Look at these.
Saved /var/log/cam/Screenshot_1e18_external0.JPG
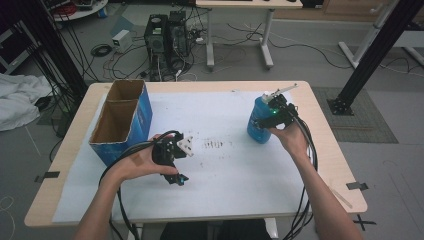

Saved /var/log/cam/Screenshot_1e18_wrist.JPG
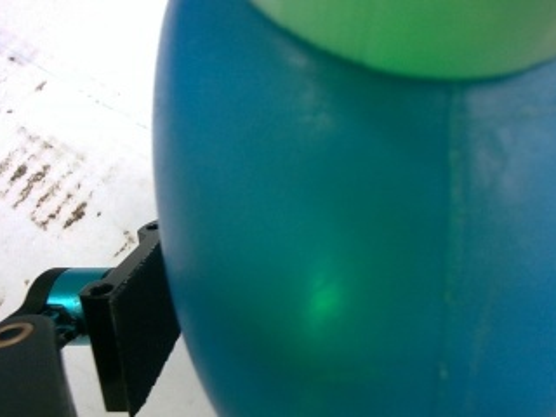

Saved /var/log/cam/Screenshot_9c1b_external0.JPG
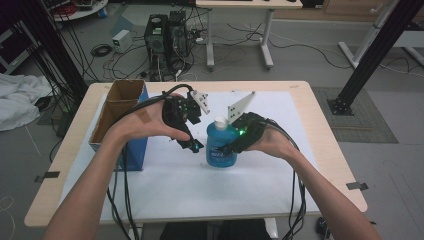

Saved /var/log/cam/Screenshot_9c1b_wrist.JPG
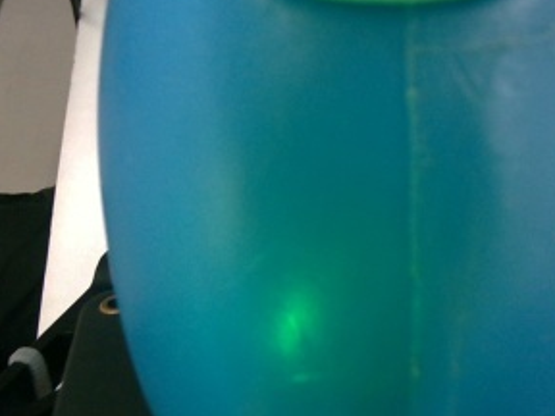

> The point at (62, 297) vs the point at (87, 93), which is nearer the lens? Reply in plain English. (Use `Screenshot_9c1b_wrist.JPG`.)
Closer: the point at (62, 297)
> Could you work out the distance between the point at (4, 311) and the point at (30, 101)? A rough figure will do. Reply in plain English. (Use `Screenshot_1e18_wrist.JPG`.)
Roughly 13 cm in a straight line.
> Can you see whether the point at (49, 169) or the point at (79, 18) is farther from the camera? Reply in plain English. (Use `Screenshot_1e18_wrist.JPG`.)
That's the point at (79, 18).
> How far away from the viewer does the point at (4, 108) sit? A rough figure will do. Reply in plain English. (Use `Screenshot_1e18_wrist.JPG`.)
Roughly 24 cm from the viewpoint.
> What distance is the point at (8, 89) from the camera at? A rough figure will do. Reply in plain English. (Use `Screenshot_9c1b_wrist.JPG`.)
It's roughly 99 cm from the lens.
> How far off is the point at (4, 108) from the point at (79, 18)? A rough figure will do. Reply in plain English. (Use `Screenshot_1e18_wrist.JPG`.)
I get 8 cm.
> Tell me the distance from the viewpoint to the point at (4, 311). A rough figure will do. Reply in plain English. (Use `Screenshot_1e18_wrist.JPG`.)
About 19 cm.
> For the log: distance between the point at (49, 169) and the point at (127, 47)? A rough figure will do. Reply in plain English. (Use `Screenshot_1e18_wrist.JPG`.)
Straight line: 9 cm.
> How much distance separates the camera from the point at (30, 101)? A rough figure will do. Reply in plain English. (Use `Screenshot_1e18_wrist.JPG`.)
I'd say 24 cm.
